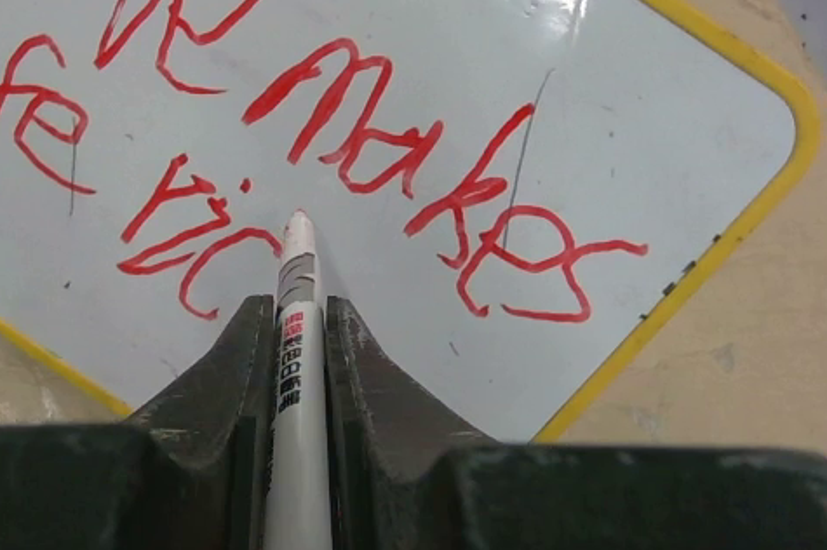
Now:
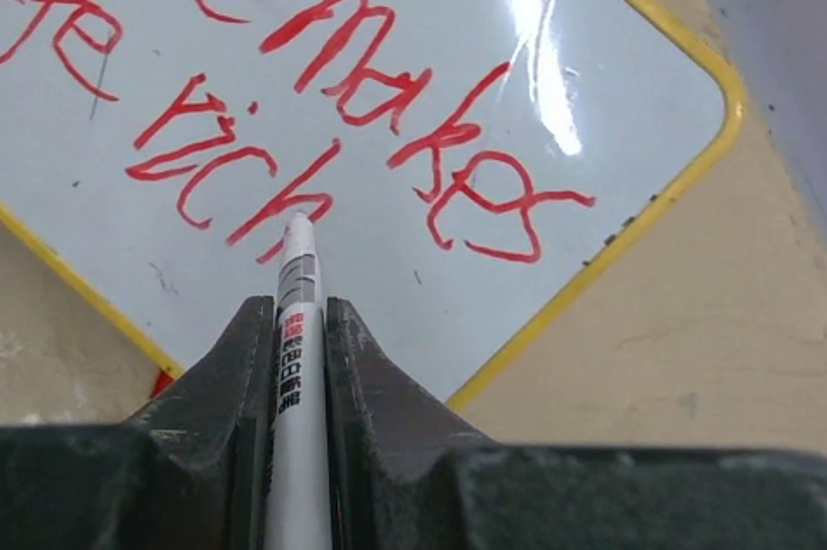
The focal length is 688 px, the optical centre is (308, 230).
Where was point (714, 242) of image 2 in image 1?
hidden
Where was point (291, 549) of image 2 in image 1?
moved
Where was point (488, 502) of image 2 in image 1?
on the gripper
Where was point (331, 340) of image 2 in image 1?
on the gripper
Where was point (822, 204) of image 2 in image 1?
out of view
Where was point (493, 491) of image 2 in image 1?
on the gripper
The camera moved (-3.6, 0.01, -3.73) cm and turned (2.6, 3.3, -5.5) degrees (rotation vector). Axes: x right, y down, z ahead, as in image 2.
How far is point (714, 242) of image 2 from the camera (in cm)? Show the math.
In image 1: hidden, so can't triangulate
Estimated depth ≈ 50.1 cm
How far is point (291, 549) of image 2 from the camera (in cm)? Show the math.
In image 1: it moved, so can't triangulate
Estimated depth ≈ 8.1 cm
